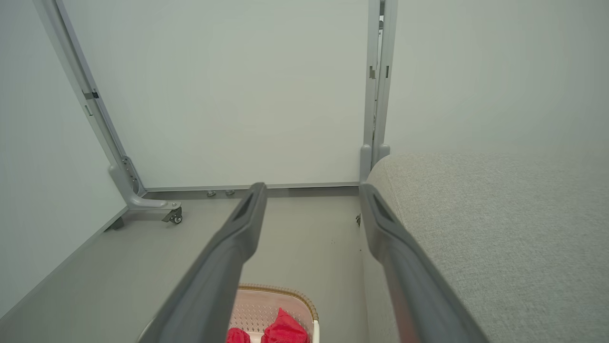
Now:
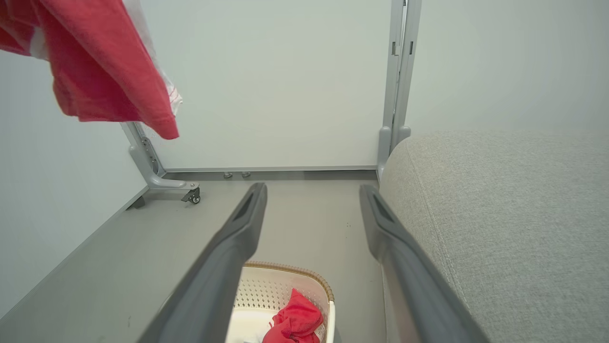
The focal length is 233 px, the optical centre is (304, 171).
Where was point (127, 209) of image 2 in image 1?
[106, 231]
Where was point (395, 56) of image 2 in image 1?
[373, 79]
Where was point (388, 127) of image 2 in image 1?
[368, 145]
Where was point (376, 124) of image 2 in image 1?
[357, 141]
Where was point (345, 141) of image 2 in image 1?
[328, 158]
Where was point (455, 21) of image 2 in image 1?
[426, 47]
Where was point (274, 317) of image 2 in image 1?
[261, 338]
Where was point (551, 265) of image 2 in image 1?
[515, 279]
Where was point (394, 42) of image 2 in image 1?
[371, 66]
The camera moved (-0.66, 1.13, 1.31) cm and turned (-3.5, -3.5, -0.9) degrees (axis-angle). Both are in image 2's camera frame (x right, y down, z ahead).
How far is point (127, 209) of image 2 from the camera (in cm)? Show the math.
Match in image 1: (106, 231)
Lens distortion: small
With the camera's turn undone = (106, 231) rotated by (3.5, 3.5, 0.9) degrees = (131, 211)
Disparity in x = 131 − 127 = 4 px, too small to triangulate
Depth by eye ≈ 95.0 cm
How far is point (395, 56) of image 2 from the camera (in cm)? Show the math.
Match in image 1: (373, 79)
Lens distortion: small
With the camera's turn undone = (373, 79) rotated by (3.5, 3.5, 0.9) degrees = (393, 61)
Disparity in y = 61 − 56 = 5 px, too small to triangulate
Depth by eye ≈ 70.2 cm
